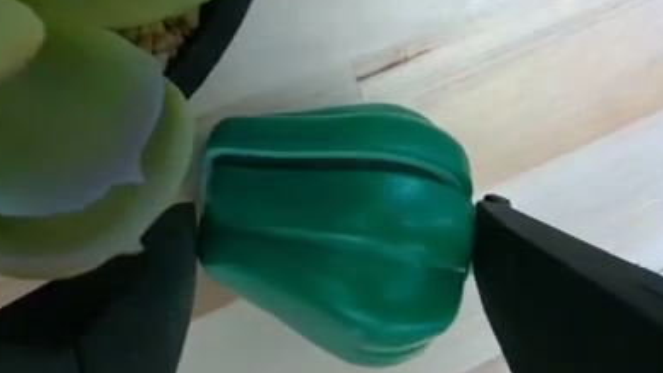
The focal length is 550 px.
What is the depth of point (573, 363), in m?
0.07
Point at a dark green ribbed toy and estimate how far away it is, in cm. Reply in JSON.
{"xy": [334, 227], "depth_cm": 9.7}
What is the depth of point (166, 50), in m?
0.07
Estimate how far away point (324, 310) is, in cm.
9.6
